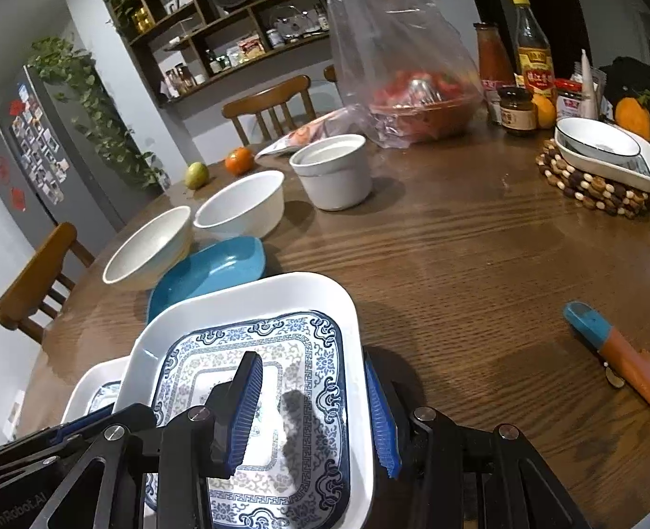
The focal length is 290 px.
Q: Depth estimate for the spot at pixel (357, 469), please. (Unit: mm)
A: Depth: 88 mm.
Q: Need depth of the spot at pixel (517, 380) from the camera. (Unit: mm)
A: That's 123 mm.
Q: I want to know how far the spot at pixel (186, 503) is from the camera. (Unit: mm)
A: 40 mm.
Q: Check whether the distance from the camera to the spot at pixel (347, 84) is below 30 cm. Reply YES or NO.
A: NO
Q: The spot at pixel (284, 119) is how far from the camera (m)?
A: Around 1.286 m.
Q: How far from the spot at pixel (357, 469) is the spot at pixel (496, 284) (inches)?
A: About 6.0 in, straight-line.
